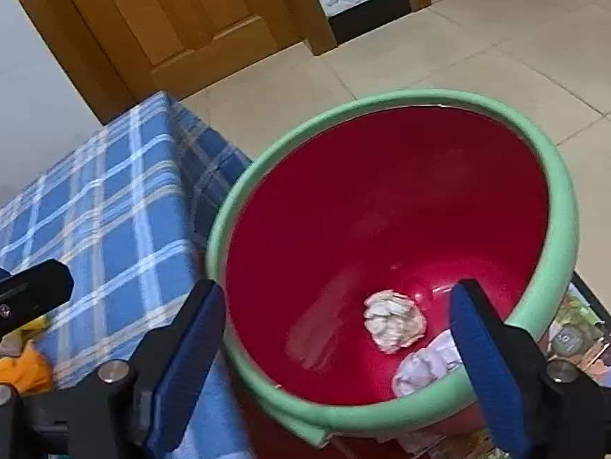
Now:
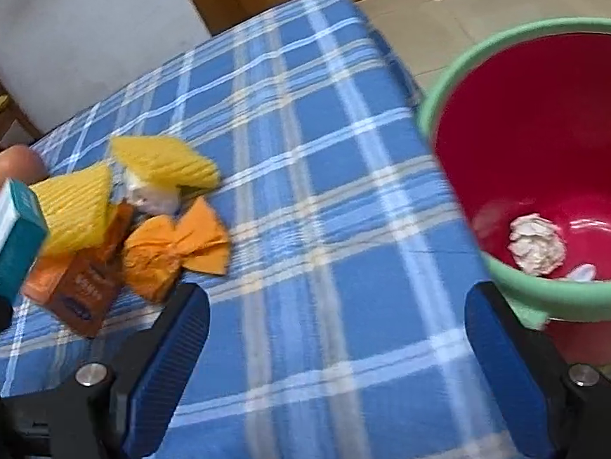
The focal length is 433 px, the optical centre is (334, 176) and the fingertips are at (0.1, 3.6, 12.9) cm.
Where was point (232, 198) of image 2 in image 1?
[56, 338]
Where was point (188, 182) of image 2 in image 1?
[23, 326]
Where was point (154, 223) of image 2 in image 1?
[0, 366]
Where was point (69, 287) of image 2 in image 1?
out of view
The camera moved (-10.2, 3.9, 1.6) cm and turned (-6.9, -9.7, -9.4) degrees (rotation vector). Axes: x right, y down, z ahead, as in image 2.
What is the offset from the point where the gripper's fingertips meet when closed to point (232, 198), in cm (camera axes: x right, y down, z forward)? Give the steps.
In image 1: (56, 338)
Lens distortion: too large to triangulate
Depth by eye: about 27.0 cm
Right of the camera = (x - centre x) * depth / focal length = (232 - 334) * 27.0 / 433 = -6.4 cm
Down from the camera = (y - centre y) * depth / focal length = (198 - 176) * 27.0 / 433 = 1.4 cm
From the fingertips = (right, down, depth) - fingertips = (-6.4, 1.4, 27.0) - (0.1, 3.6, 12.9) = (-6.5, -2.2, 14.1) cm
Between the fingers? no
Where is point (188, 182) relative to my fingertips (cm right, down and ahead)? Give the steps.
In image 1: (23, 326)
Lens distortion: too large to triangulate
Depth by eye: about 26.3 cm
Right of the camera: about -9.3 cm
Down from the camera: about 0.4 cm
From the fingertips = (right, down, depth) - fingertips = (-9.3, 0.4, 26.3) - (0.1, 3.6, 12.9) = (-9.4, -3.2, 13.4) cm
Between the fingers? no
